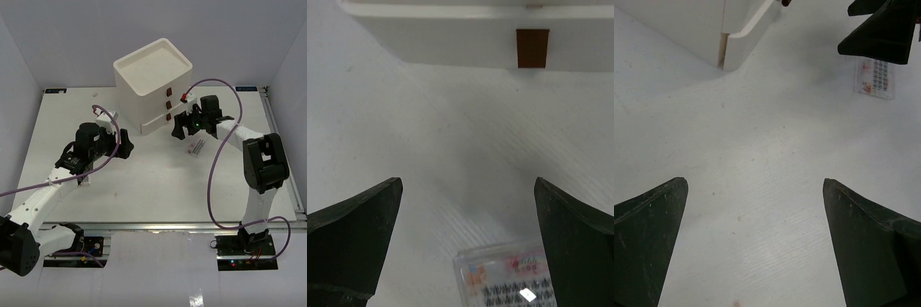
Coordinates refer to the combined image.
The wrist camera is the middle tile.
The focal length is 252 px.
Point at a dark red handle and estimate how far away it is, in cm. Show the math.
Position in the image: (532, 48)
Opposite edges: (517, 48), (547, 48)
Size in the image = 547 - 517 = 30 px
True size: about 2.0 cm
Distance from the camera = focal length * true size / size in the image = 252 * 2.0 / 30 = 16.8 cm
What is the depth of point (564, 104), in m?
0.205
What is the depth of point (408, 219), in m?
0.228
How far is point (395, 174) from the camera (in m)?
0.233
